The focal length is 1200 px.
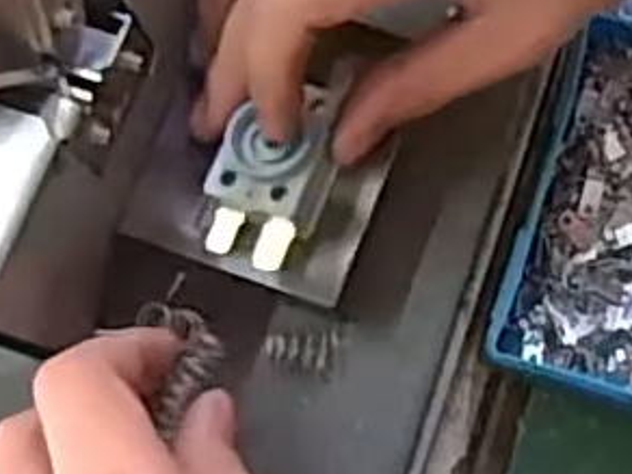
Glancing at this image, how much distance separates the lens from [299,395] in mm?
347

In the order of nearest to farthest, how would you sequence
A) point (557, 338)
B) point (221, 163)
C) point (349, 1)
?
point (349, 1), point (221, 163), point (557, 338)

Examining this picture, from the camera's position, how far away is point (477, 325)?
36.1 cm

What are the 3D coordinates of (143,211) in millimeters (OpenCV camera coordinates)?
(-47, -7, 340)

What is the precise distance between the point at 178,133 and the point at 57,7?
0.222 feet

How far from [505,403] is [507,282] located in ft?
0.125

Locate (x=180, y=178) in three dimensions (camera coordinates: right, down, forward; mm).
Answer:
(-38, -17, 345)

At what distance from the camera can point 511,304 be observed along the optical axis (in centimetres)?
35.9

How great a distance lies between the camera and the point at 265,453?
0.345 m

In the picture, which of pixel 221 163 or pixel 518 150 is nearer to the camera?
pixel 221 163

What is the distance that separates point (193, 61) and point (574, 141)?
0.121 metres

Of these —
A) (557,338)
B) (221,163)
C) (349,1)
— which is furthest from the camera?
(557,338)

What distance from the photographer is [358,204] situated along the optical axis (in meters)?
0.333

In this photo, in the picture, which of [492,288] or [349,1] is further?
[492,288]

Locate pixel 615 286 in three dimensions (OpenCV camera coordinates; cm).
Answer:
(9.2, 1.5, 36.4)

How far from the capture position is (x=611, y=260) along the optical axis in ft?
1.199

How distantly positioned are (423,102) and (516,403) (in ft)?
0.355

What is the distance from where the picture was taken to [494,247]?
0.364 m

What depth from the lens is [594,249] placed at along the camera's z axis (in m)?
0.366

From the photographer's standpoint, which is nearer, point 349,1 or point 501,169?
point 349,1

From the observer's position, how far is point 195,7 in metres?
0.336

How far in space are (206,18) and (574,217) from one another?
127mm

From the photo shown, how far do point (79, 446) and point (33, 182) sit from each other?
0.210 feet
